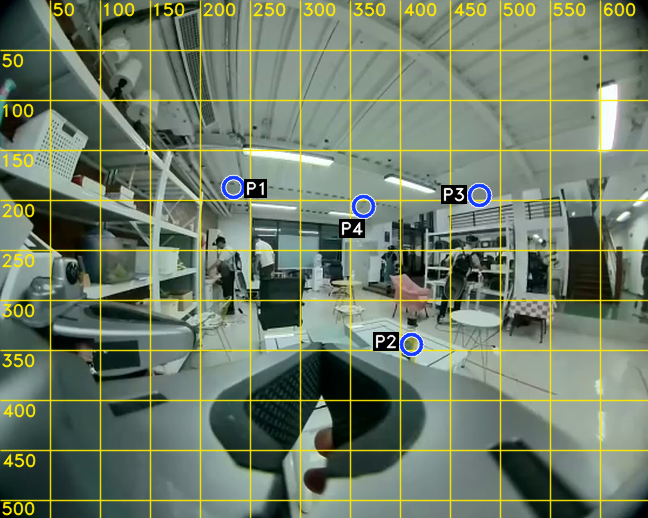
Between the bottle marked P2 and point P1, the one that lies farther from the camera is point P1.
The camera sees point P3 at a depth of 3.13 m.
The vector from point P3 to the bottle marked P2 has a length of 4.47 m.
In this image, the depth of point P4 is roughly 4.93 m.
